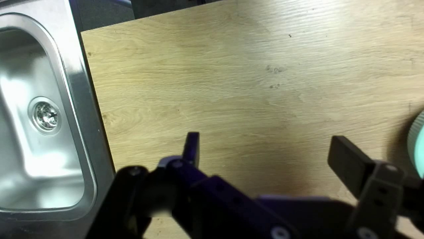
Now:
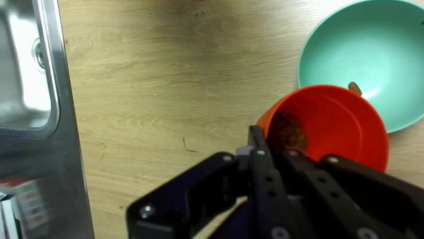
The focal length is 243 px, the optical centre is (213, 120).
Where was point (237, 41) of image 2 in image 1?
[319, 111]
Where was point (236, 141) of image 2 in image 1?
hidden
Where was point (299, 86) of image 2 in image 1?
[414, 165]
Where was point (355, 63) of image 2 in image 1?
out of view
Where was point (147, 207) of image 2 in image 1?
on the gripper
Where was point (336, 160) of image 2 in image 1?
on the gripper
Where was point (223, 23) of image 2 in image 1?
[302, 94]
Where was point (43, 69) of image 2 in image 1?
[71, 145]
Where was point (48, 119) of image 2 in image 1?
[81, 199]
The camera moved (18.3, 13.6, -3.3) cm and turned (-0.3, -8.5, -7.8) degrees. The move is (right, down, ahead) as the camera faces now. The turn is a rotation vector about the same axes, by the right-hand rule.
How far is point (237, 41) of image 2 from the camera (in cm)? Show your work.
In image 1: (319, 111)
Lens distortion: small
Without the rotation = (319, 111) rotated by (0.3, 8.5, 7.8) degrees = (366, 127)
Parallax in x = 366 - 237 = 129 px
Pixels from centre = 366 - 213 = 153 px
Depth = (focal length × move right - pixels from centre × move ahead) / parallax = (243 × 18.3 - 153 × (-3.3)) / 129 = (4446.9 - (-504.9)) / 129 = 4951.8 / 129 = 38.4 cm
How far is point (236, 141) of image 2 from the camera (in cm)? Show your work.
In image 1: hidden, so can't triangulate
Depth ≈ 42.3 cm
